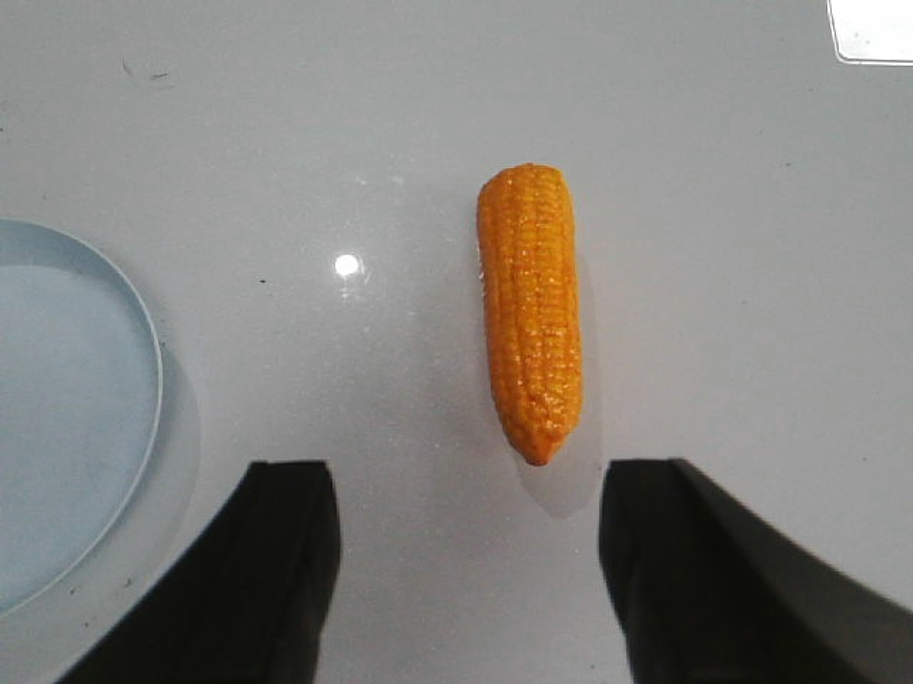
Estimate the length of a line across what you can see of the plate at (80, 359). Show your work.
Real size ≈ 14.8 cm
Edge pixels: (81, 242), (81, 559)
Apparent size = 559 − 242 = 317 px
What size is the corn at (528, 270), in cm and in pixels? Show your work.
Real size ≈ 13.1 cm
Edge pixels: (520, 166), (543, 463)
Apparent size = √((543 − 520)² + (463 − 166)²) = 298 px
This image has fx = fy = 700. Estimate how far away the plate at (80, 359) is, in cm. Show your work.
Depth = focal length × real size / apparent size = 700 × 14.8 / 317 = 32.7 cm
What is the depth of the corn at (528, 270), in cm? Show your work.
Depth = focal length × real size / apparent size = 700 × 13.1 / 298 = 30.8 cm
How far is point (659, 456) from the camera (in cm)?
29.0
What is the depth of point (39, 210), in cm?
37.8
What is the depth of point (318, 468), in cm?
10.6
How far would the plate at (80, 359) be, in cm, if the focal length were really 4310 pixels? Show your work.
Depth = focal length × real size / apparent size = 4310 × 14.8 / 317 = 201.2 cm
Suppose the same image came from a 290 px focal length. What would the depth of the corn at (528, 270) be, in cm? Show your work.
Depth = focal length × real size / apparent size = 290 × 13.1 / 298 = 12.7 cm
